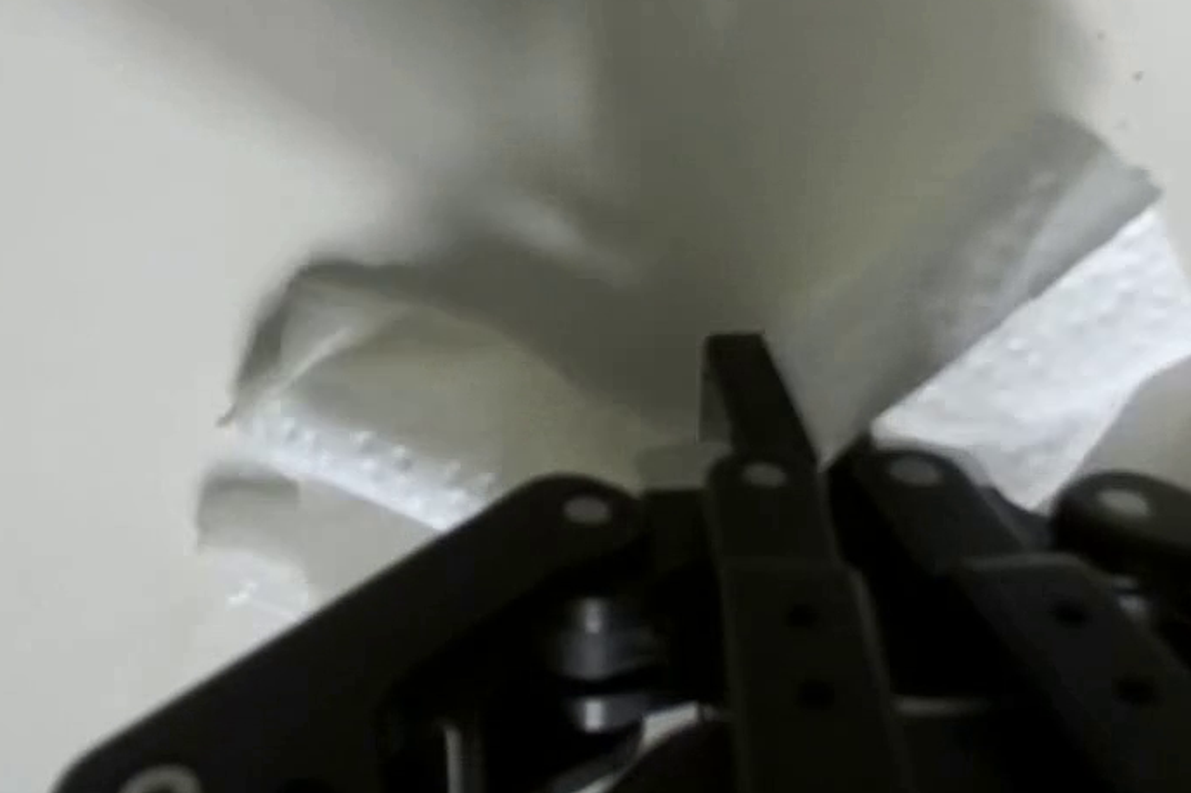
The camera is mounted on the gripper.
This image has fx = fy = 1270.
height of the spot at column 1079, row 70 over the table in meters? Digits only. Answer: 0.000
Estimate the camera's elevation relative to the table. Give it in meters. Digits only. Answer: 0.156
